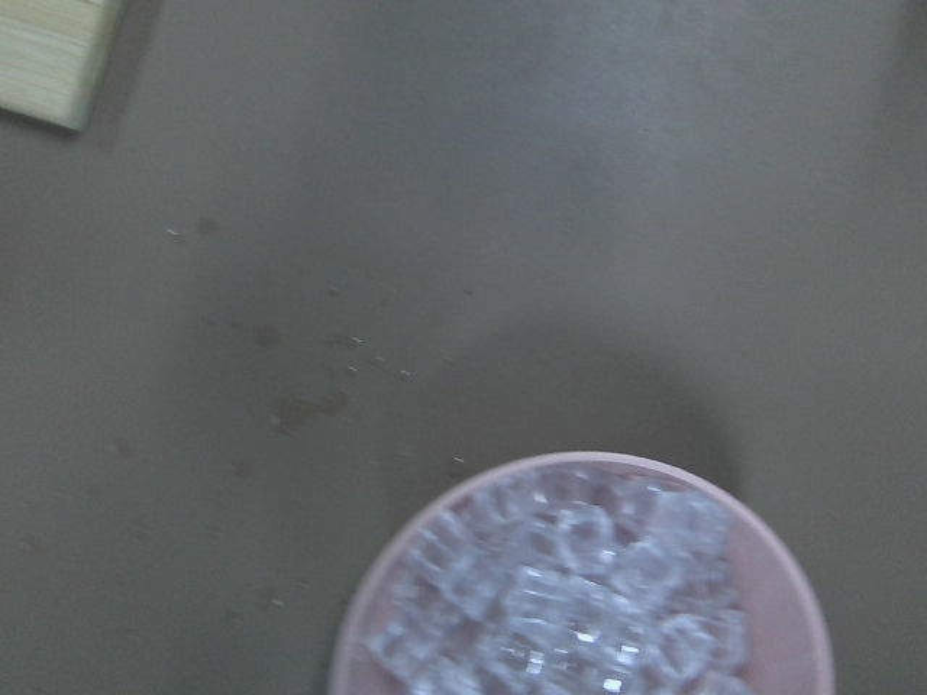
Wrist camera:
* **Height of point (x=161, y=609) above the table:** 0.0cm
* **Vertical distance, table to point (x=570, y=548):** 5.9cm
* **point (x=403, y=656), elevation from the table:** 6.4cm
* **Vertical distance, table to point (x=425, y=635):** 6.1cm
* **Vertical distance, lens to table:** 36.7cm
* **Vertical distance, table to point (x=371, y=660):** 7.0cm
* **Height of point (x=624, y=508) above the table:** 5.9cm
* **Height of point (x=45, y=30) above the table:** 1.7cm
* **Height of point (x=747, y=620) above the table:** 5.0cm
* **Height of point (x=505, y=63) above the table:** 0.0cm
